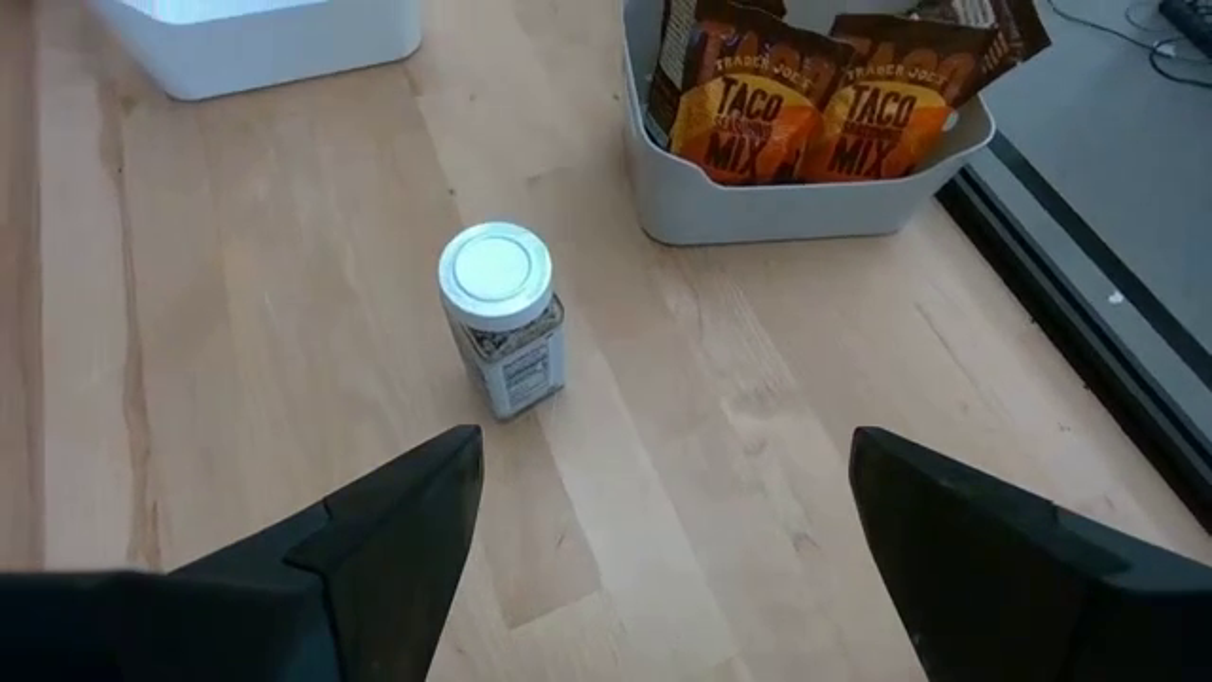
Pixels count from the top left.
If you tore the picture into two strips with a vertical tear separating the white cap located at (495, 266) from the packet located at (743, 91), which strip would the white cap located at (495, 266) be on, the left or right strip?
Left
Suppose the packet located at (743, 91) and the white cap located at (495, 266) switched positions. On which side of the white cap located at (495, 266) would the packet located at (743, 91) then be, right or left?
Left
